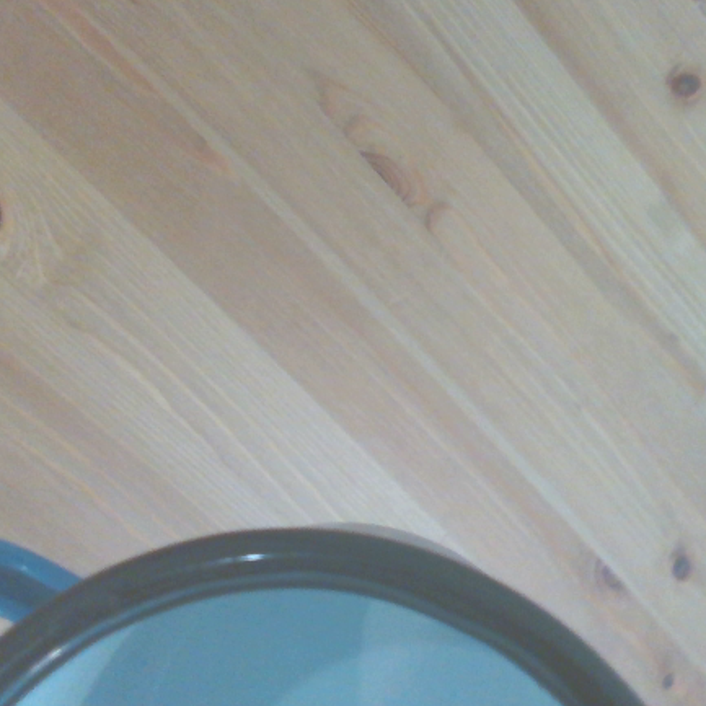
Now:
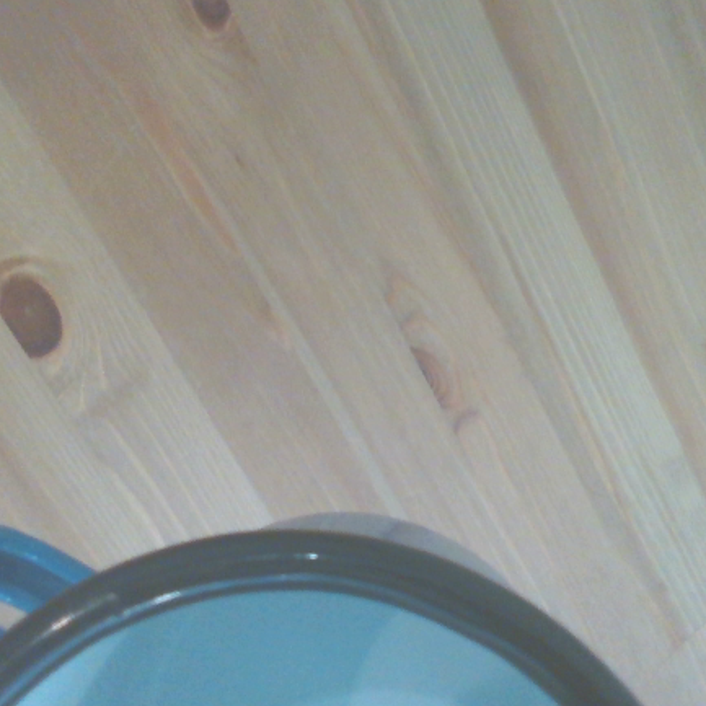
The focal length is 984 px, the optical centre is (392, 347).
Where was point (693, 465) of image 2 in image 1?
[677, 209]
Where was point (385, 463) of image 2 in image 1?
[364, 274]
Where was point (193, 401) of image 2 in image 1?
[154, 253]
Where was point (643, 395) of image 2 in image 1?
[609, 149]
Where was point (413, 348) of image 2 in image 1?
[362, 151]
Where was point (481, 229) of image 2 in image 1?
[400, 12]
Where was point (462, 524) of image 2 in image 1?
[457, 318]
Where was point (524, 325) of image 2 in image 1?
[469, 103]
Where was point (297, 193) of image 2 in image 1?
[199, 15]
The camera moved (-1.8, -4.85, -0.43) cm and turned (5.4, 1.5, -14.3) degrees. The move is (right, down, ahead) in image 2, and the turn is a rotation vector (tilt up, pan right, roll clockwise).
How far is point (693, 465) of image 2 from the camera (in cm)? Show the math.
Same point in image 1: (677, 209)
Lens distortion: small
With the camera's turn undone = (677, 209) rotated by (-5.4, -1.5, 14.3) degrees = (662, 373)
Parallax in y = 373 - 465 = -92 px
Pixels from centre = 373 - 347 = 26 px
Depth = (focal length * move down - pixels from centre * move ahead) / parallax = (984 * (-4.85) - 26 * (-0.43)) / (-92) = (-4772.4 - (-11.18)) / (-92) = -4761.22 / (-92) = 51.8 cm
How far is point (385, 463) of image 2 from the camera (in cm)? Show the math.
Same point in image 1: (364, 274)
Lens distortion: small
With the camera's turn undone = (364, 274) rotated by (-5.4, -1.5, 14.3) degrees = (346, 358)
Parallax in y = 358 - 463 = -105 px
Pixels from centre = 358 - 347 = 11 px
Depth = (focal length * move down - pixels from centre * move ahead) / parallax = (984 * (-4.85) - 11 * (-0.43)) / (-105) = (-4772.4 - (-4.73)) / (-105) = -4767.67 / (-105) = 45.4 cm
